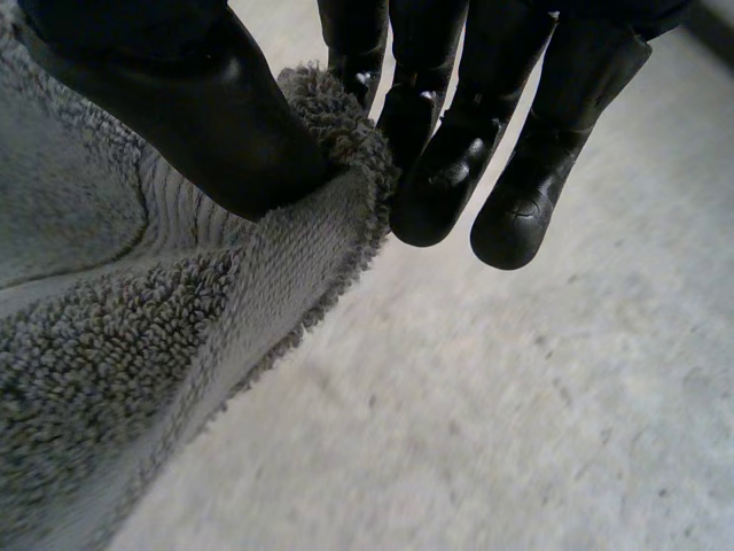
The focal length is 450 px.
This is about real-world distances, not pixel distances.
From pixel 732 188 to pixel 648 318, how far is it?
15.47 inches

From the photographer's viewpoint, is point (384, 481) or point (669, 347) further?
point (669, 347)

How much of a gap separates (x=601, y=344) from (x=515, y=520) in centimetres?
27.9

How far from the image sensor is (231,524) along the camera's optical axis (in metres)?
0.465

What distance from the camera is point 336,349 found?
56.2cm

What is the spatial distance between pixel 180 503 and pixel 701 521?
630 mm

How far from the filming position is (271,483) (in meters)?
0.486

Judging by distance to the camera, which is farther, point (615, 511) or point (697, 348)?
point (697, 348)

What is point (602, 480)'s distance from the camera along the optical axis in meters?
0.565

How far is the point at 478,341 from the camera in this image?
0.609 m

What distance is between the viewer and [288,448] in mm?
504

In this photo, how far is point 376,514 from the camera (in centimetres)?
49.4

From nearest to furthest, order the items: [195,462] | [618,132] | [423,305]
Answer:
[195,462] → [423,305] → [618,132]

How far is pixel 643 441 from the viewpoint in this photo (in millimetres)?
599

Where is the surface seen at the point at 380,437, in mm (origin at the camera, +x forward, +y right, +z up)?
(529, 20, -195)

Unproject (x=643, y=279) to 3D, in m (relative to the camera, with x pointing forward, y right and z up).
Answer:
(0.719, 0.451, -0.012)

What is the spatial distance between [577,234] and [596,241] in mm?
35

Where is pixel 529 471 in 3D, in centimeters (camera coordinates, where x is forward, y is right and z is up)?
(55.0, 20.4, -24.4)

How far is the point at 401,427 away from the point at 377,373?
70 mm

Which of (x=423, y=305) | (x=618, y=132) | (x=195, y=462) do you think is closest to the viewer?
(x=195, y=462)

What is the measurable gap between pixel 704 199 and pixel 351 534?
84.4 cm

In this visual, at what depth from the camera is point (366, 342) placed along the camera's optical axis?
0.575 m
